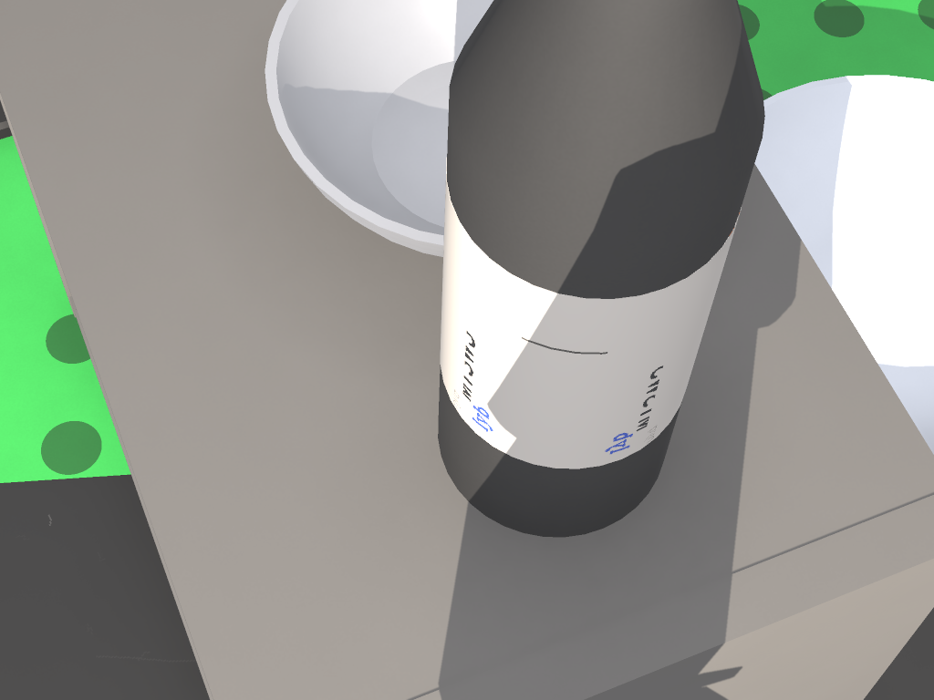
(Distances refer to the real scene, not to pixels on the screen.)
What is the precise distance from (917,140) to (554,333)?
408mm

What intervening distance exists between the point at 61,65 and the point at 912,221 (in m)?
0.37

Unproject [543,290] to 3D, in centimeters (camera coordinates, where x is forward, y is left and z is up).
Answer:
(31.8, -1.5, 1.2)

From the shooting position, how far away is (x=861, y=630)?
17.76 inches

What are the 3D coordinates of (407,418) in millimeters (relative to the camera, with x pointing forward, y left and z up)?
(432, 16, -18)

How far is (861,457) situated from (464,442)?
0.11 metres

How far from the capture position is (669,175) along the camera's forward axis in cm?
29.1

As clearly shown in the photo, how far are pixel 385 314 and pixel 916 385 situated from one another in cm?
28.7

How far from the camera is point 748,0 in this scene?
0.76 metres

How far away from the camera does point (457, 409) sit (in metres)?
0.39

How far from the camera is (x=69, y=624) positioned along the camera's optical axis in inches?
23.50

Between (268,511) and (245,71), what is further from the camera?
(245,71)

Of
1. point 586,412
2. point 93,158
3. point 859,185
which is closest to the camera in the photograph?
point 586,412

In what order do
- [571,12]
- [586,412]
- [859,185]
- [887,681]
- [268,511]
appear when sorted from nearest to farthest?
[571,12], [586,412], [268,511], [887,681], [859,185]

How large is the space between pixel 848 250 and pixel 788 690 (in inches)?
10.11

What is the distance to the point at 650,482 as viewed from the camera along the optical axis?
0.42 m

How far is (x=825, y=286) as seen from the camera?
17.99 inches

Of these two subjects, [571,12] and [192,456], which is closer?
[571,12]

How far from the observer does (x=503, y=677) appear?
39.8cm

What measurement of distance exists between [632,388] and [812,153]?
0.36 metres

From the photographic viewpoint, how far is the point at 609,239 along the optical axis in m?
0.30

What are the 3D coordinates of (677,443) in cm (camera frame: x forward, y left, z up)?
(43.1, -5.5, -2.4)

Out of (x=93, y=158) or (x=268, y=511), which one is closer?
(x=268, y=511)
